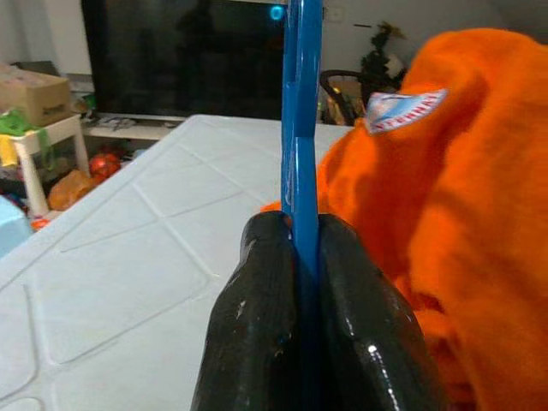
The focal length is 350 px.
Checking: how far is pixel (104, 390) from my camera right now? 7.1 in
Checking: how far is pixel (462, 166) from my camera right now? 5.9 in
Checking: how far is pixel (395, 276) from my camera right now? 6.6 in
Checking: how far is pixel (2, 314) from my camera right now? 8.7 in
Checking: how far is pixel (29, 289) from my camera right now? 9.5 in
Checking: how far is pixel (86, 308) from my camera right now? 9.1 in
